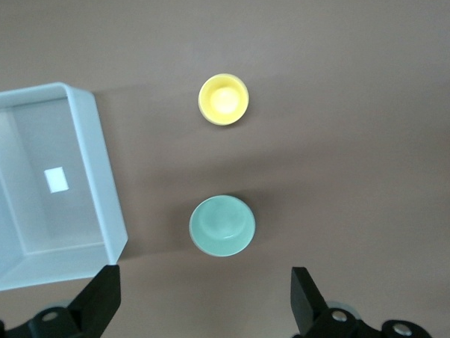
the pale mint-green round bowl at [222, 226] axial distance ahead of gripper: 41.3 cm.
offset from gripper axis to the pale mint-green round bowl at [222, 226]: Right by 0.3 cm, down by 10.4 cm.
